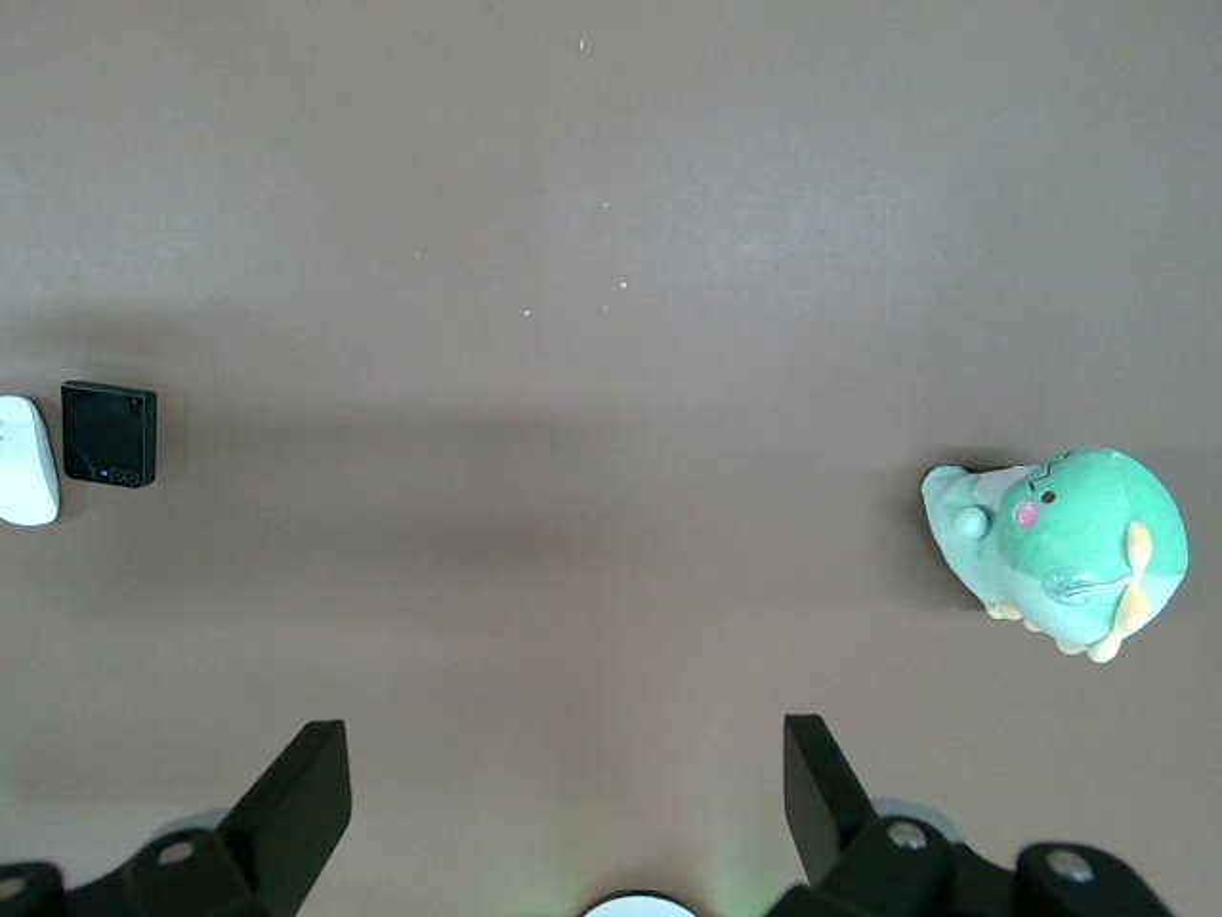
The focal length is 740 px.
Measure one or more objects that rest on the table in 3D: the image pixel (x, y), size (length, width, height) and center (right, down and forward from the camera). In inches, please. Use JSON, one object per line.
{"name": "green plush toy", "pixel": [1083, 547], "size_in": [4.7, 4.3, 7.0], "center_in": [11.9, 2.0, 20.5]}

